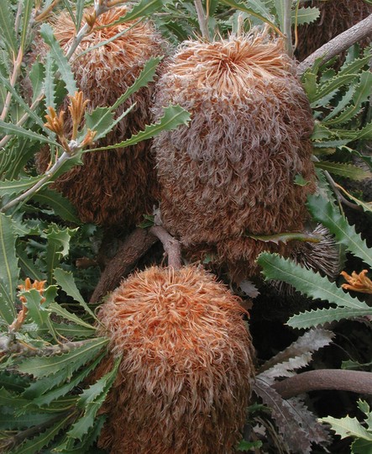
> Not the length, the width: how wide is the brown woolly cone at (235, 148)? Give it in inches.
My estimate is 3.7 inches.
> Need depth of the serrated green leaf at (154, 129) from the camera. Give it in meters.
Around 0.583 meters.
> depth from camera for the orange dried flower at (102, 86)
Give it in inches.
Estimated at 24.7 inches.
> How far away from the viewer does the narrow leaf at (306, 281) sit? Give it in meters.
0.602 meters or so.
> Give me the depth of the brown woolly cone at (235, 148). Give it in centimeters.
Maybe 59.4 centimeters.
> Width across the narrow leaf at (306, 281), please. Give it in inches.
About 0.6 inches.
